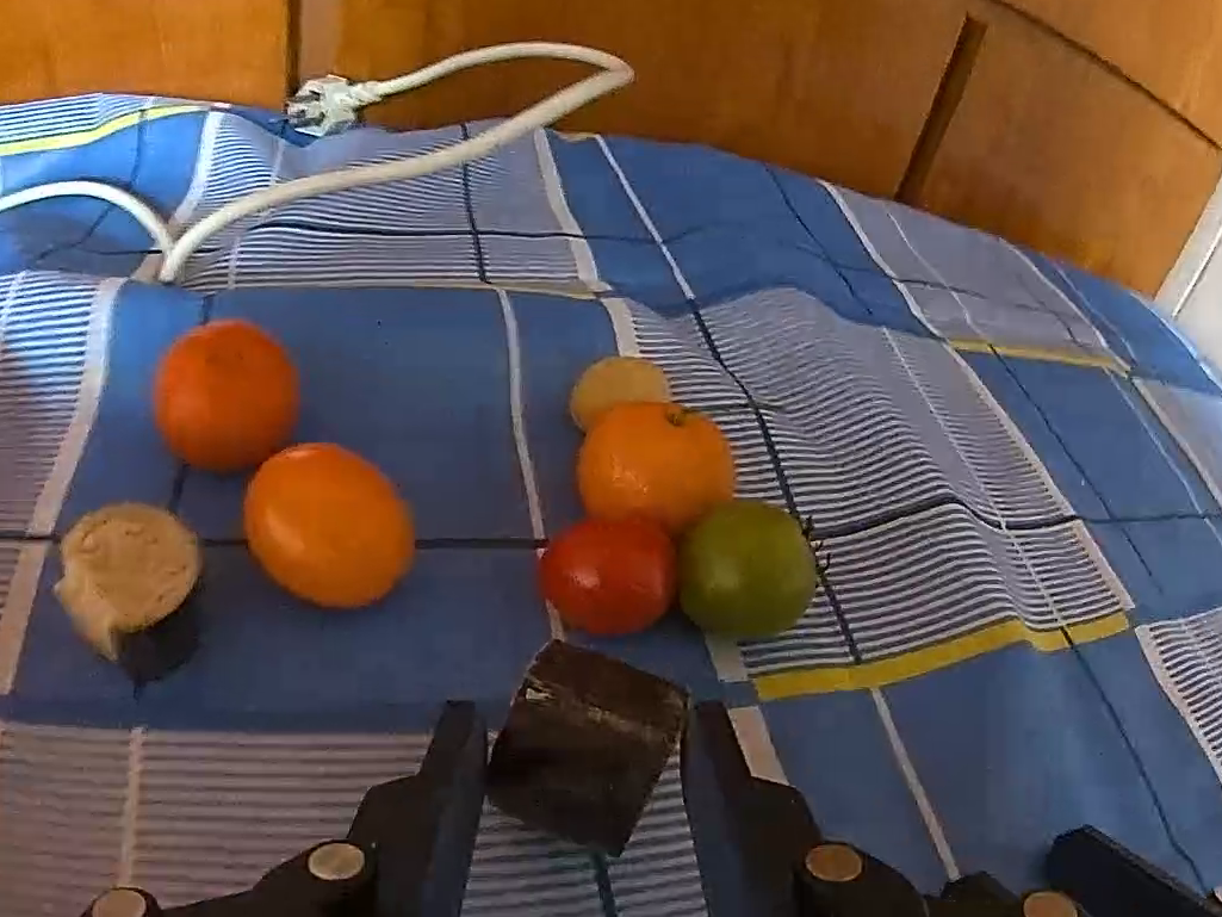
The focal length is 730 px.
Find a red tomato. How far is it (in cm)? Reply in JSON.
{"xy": [607, 575], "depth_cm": 16.2}
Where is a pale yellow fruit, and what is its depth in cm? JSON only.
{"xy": [621, 390], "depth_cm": 20.3}
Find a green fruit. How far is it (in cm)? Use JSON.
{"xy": [746, 569], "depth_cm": 16.4}
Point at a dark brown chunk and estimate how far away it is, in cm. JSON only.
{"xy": [587, 760], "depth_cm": 11.8}
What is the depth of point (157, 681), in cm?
13.7
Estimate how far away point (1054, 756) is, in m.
0.166
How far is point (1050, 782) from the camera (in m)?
0.160
